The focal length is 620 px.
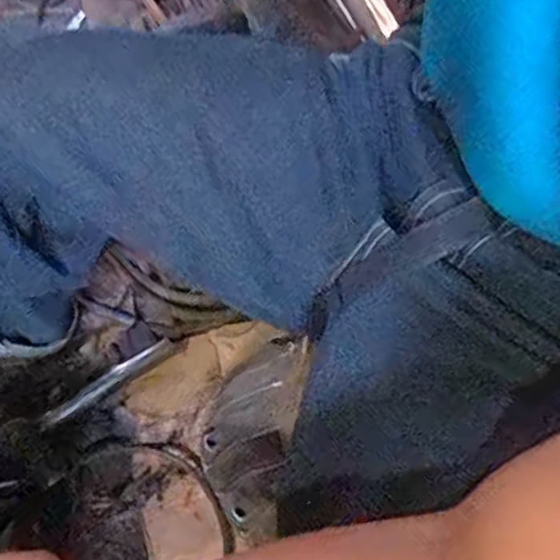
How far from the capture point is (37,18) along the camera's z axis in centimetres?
129.6

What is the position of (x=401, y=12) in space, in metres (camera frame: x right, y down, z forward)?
(0.234, -0.522, 1.299)

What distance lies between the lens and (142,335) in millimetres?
886

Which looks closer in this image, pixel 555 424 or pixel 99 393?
pixel 555 424

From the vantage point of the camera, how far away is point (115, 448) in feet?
2.602

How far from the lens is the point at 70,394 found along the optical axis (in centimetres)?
82.8

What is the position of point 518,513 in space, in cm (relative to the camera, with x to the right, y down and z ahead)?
(8.9, 8.9, 23.4)

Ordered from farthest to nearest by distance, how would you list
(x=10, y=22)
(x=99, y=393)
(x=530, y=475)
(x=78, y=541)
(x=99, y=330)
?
(x=10, y=22) > (x=99, y=330) > (x=99, y=393) > (x=78, y=541) > (x=530, y=475)

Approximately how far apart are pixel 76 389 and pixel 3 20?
85.0 centimetres

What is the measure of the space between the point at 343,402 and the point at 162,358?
0.474 m

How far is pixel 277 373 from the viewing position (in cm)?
75.3

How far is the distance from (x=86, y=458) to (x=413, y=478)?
53.9 cm

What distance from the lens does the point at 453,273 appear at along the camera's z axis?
15.50 inches

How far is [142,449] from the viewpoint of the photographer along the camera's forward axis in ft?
2.611

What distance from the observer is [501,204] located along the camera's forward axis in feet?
1.225

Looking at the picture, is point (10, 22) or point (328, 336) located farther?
point (10, 22)

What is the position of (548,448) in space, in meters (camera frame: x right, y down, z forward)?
(0.101, 0.065, 0.238)

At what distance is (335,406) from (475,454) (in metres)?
0.094

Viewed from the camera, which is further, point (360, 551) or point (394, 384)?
point (394, 384)

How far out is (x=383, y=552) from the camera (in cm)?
26.0

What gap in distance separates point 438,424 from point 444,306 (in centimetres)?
7.3

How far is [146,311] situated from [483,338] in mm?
613

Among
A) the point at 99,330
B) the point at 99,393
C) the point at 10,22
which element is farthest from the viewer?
the point at 10,22
